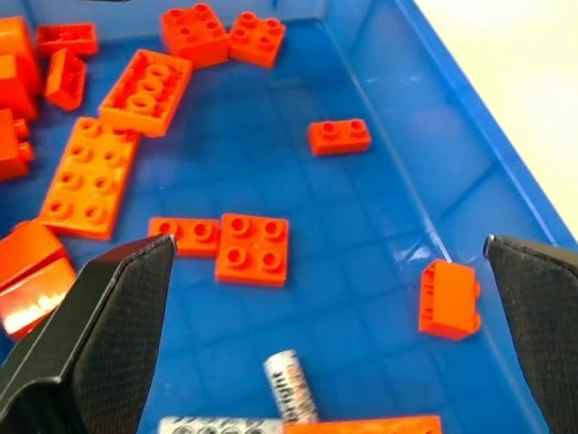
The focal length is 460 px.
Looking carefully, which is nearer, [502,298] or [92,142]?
[502,298]

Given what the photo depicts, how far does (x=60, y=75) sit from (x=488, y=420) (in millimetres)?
261

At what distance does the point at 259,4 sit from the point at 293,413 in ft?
0.80

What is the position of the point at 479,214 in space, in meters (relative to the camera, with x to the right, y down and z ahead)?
(0.084, -0.001, 0.205)

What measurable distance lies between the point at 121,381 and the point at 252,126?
0.646ft

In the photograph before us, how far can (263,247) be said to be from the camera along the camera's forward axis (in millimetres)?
206

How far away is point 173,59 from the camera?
24.7 cm

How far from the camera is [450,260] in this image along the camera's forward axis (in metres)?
0.23

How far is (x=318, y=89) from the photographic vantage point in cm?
27.3

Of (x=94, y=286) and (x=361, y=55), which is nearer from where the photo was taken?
(x=94, y=286)

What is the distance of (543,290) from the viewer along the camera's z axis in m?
0.08

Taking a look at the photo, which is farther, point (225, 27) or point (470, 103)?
point (225, 27)

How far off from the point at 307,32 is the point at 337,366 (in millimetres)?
209

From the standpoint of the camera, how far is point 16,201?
205 millimetres

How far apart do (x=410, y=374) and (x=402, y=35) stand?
162mm

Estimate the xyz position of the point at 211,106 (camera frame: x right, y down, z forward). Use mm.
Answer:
(-43, -62, 253)

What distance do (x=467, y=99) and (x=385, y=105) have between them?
6.0 cm

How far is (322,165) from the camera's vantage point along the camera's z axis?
0.25 m

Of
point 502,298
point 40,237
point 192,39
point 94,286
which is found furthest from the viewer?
point 192,39

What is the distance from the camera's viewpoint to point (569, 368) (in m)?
0.08

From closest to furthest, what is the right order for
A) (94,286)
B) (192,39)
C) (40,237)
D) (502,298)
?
1. (94,286)
2. (502,298)
3. (40,237)
4. (192,39)

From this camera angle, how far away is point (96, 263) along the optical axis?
7.6 cm

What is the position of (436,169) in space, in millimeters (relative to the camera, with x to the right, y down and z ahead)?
(72, -23, 226)
